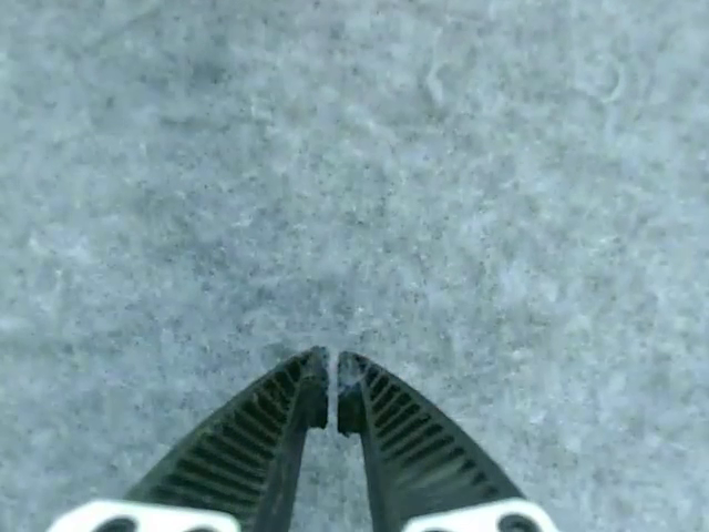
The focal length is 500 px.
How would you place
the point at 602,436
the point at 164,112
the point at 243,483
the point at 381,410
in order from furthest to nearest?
the point at 164,112 → the point at 602,436 → the point at 381,410 → the point at 243,483

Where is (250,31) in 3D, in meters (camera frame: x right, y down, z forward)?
(-0.036, -0.073, 0.156)

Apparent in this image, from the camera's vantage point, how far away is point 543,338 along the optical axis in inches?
5.31

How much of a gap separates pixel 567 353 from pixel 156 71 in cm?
14.7

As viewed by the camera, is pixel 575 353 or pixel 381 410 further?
pixel 575 353

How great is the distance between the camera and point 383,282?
0.141 m

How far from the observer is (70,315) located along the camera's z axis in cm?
14.5

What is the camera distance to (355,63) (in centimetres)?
15.2

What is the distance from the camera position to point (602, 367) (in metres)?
0.133

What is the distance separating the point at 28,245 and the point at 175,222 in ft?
0.148

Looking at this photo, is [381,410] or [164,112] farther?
[164,112]

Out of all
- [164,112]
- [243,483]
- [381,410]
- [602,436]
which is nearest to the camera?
[243,483]

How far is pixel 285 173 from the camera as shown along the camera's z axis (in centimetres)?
14.8

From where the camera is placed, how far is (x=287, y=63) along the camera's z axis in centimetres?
15.3

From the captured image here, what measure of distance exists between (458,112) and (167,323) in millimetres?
104

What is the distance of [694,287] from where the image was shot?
13.5 cm

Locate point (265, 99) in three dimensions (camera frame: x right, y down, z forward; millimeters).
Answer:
(-31, -51, 152)

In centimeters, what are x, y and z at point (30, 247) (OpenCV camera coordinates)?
(-10.0, -0.6, 14.9)

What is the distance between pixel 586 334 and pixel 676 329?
0.92 inches

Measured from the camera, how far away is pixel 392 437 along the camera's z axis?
9.5 centimetres

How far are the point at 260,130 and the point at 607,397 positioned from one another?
0.123 meters

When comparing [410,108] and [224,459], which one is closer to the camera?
[224,459]

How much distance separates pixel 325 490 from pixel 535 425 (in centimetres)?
5.8
